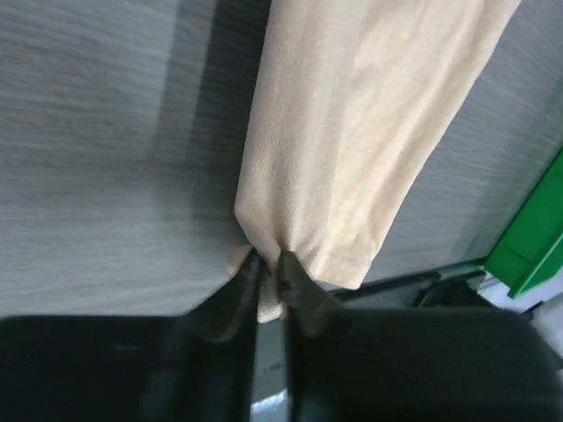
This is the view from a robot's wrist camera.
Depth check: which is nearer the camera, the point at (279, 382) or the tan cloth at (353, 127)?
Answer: The tan cloth at (353, 127)
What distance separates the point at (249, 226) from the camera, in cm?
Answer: 15.4 centimeters
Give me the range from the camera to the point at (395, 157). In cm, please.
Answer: 25.5 centimeters
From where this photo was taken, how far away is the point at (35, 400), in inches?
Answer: 1.1 inches
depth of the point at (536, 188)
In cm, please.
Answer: 50.4 centimeters
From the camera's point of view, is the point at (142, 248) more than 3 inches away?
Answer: Yes
